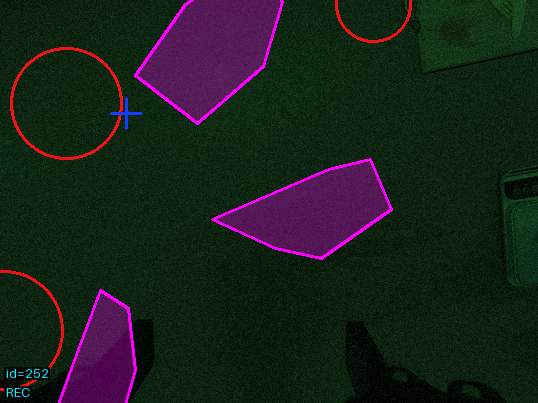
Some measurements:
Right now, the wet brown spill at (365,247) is 17.1 inches from the gripper tips.
